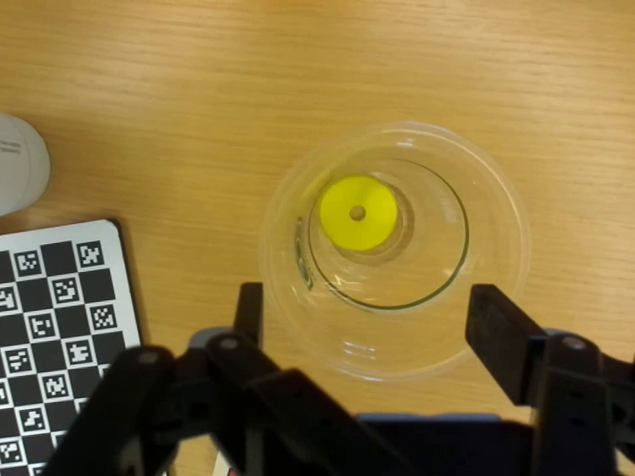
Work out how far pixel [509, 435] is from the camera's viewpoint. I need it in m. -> about 0.095 m
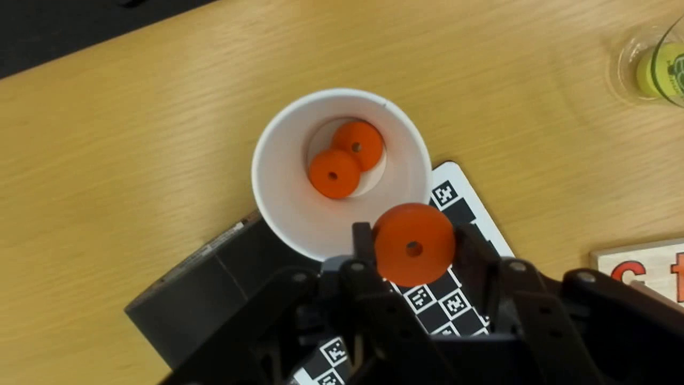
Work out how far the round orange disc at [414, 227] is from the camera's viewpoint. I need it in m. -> about 0.161 m
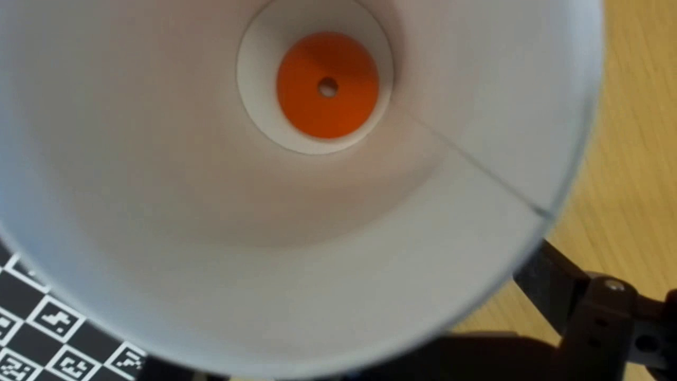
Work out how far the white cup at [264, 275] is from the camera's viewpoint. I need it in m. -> about 0.083 m
